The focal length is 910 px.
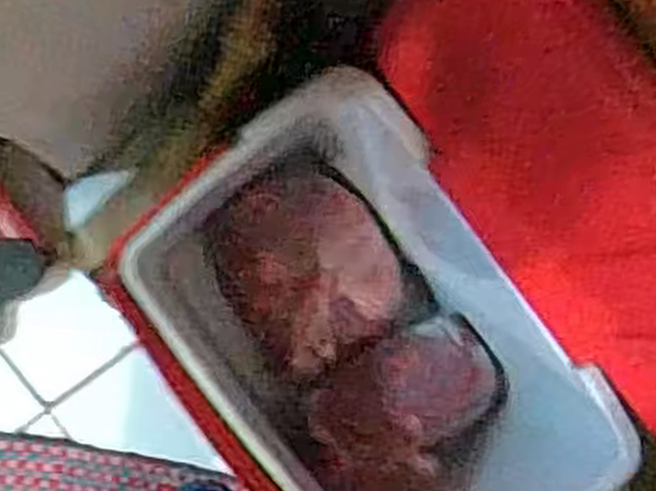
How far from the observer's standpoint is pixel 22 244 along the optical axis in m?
1.045

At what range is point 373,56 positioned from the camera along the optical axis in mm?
760

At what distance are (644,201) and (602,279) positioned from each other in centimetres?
11.2

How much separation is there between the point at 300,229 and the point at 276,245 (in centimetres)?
3.2

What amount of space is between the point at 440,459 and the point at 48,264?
1.640 feet

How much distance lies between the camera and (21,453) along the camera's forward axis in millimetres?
1051

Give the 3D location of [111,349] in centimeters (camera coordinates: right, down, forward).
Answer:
(-25.8, 12.4, 106.8)

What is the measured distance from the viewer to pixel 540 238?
737mm

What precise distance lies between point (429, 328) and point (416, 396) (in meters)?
0.074

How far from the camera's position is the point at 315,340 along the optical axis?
971mm

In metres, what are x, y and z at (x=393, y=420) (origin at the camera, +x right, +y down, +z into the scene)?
(0.068, 0.186, 0.953)

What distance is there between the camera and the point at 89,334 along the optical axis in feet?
3.495

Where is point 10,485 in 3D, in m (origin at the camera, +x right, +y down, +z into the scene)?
(-0.379, 0.285, 1.046)

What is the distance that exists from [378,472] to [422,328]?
15.9 cm

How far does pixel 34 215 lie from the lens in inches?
41.08

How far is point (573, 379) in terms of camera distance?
0.804 m

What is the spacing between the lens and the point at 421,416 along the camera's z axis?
0.959m

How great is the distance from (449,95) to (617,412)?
1.002 ft
